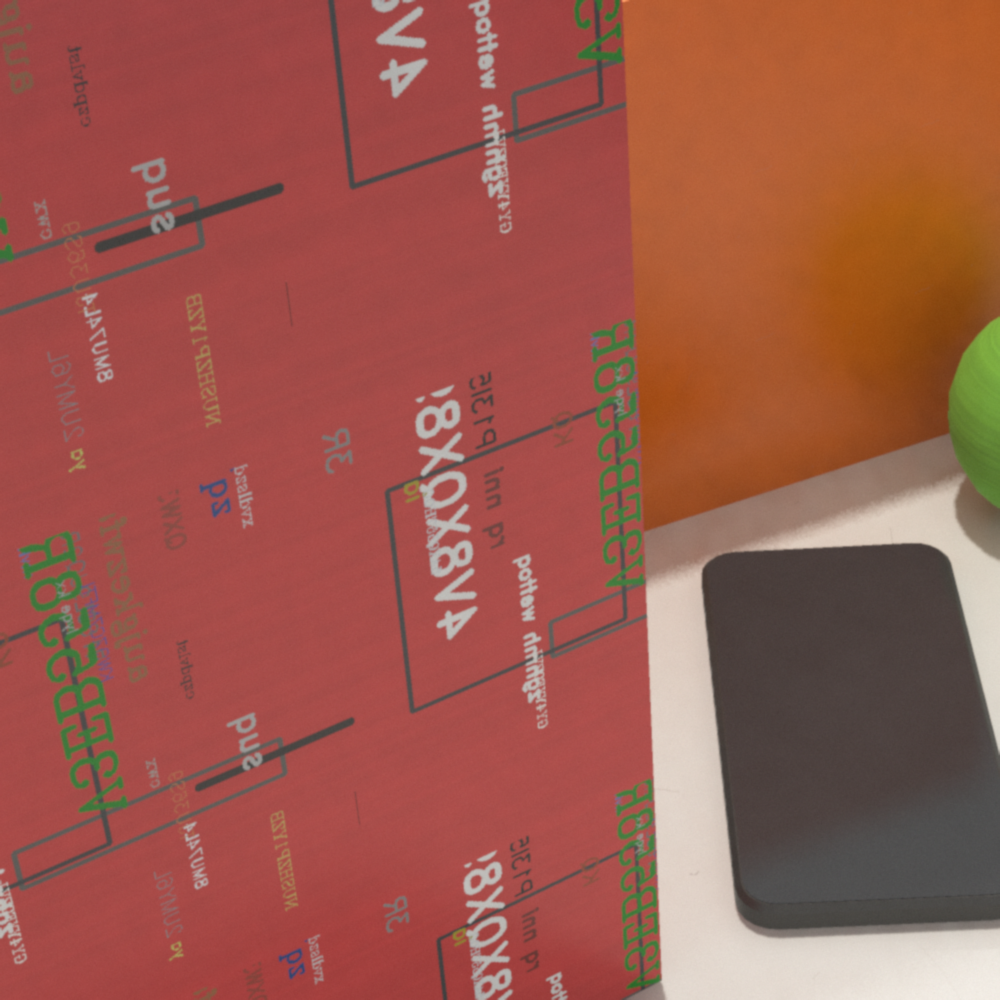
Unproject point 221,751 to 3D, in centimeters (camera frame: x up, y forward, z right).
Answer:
(-4.8, 45.7, -5.4)

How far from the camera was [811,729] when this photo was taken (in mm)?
625

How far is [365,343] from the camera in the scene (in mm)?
430

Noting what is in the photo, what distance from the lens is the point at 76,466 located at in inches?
16.12

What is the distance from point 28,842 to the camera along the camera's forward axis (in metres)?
0.443

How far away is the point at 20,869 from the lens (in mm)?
445

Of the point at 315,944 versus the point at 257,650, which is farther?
the point at 315,944

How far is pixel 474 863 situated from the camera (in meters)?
0.511

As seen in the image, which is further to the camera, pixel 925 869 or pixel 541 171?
pixel 925 869

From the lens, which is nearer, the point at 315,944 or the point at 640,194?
the point at 315,944

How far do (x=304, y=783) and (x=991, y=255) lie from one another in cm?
33.6

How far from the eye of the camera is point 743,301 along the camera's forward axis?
68.8cm

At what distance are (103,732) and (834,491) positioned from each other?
340mm

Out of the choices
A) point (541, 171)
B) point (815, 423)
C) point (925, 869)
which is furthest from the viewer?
point (815, 423)

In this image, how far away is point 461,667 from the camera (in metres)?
0.481

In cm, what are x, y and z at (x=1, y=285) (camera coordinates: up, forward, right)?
(3.5, 38.5, -8.1)

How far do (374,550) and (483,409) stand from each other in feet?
0.112

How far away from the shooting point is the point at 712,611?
67.0 centimetres

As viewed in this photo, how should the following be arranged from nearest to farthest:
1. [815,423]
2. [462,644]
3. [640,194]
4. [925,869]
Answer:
[462,644] < [925,869] < [640,194] < [815,423]

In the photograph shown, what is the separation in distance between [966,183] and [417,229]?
319mm

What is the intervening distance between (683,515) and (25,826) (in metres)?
0.319

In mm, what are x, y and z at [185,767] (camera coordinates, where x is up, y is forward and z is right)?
(-51, 454, -60)

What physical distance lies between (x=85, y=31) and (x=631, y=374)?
14.1cm
